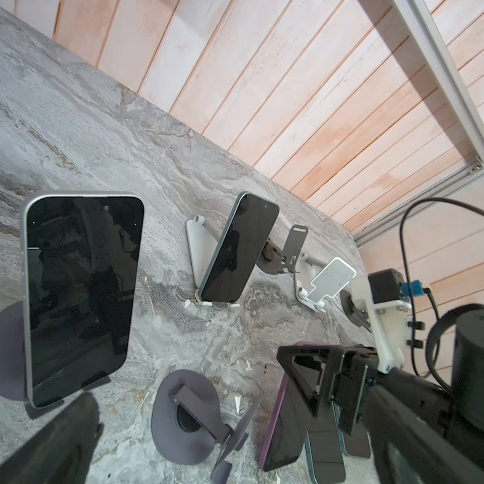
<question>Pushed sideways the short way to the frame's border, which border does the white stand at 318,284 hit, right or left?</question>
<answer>right</answer>
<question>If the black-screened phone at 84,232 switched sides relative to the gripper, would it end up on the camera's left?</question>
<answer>no</answer>
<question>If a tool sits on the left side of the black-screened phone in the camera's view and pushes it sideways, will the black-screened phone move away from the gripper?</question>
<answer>no</answer>
